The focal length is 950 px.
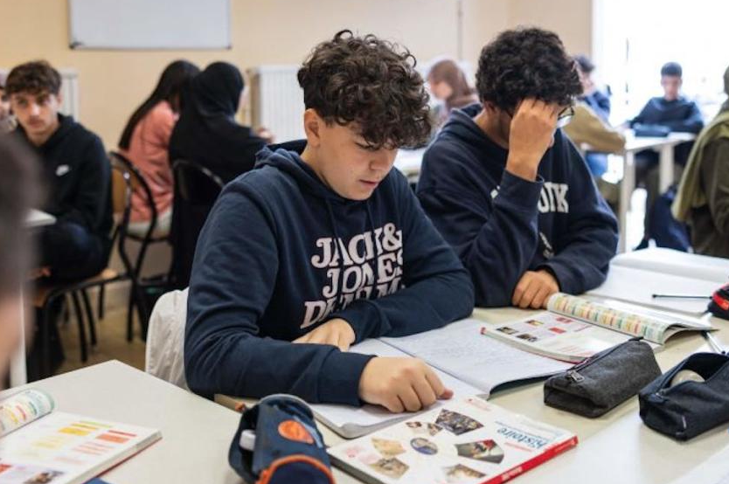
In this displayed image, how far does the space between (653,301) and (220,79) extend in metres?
2.73

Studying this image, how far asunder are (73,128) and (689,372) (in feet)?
9.24

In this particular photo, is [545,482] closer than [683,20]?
Yes

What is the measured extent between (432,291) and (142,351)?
2.62 metres

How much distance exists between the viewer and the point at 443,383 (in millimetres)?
1463

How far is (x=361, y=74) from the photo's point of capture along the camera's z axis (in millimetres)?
1678

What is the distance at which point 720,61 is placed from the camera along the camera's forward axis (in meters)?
7.67

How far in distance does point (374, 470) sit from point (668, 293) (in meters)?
1.11

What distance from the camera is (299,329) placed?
1.74 m

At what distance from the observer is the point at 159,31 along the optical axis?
5.15 m

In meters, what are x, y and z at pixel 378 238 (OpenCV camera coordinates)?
(0.03, -0.01, 1.85)

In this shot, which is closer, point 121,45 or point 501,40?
point 501,40

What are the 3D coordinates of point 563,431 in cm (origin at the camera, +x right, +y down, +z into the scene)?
(27, 26, 127)

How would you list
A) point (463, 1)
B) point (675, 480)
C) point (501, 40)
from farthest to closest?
point (463, 1)
point (501, 40)
point (675, 480)

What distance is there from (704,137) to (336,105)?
191 cm

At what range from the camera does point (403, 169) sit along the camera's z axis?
4.34 m

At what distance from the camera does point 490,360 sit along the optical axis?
5.26 feet

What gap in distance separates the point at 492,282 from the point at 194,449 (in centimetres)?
91

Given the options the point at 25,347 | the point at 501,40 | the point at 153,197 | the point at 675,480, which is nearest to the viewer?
the point at 675,480

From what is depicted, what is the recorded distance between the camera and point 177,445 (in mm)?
1307

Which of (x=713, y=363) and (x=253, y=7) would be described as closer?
(x=713, y=363)

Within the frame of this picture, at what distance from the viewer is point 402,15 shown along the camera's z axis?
255 inches

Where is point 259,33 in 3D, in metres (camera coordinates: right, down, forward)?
(-0.61, -1.21, 5.63)
